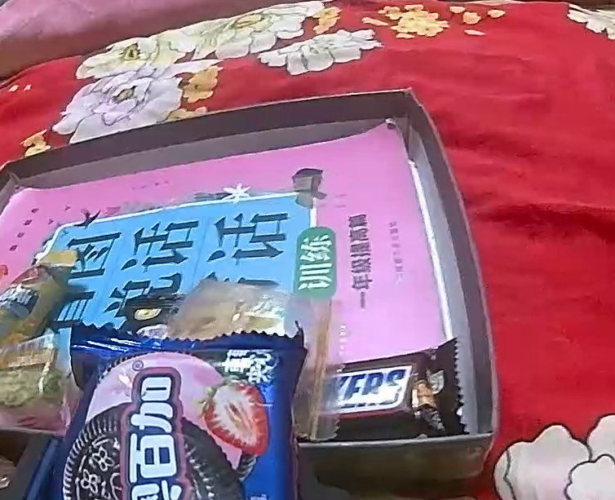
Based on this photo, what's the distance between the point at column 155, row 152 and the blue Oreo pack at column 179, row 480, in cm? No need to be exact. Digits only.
29

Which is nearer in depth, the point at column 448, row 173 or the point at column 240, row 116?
point at column 448, row 173

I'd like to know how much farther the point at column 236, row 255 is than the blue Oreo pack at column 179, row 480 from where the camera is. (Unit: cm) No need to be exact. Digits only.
17

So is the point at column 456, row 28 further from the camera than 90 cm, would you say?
no

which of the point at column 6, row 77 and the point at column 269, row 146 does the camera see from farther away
point at column 6, row 77

